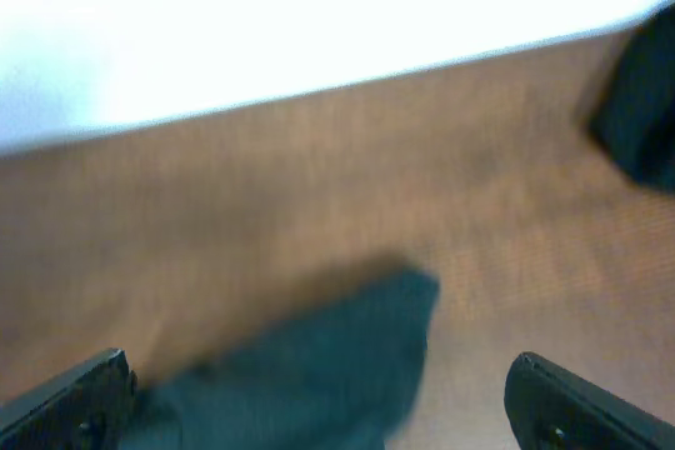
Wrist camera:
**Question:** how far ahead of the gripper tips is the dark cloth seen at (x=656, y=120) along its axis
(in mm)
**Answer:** 148 mm.

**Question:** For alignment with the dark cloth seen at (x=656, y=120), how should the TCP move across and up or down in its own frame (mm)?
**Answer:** Right 180 mm and up 32 mm.

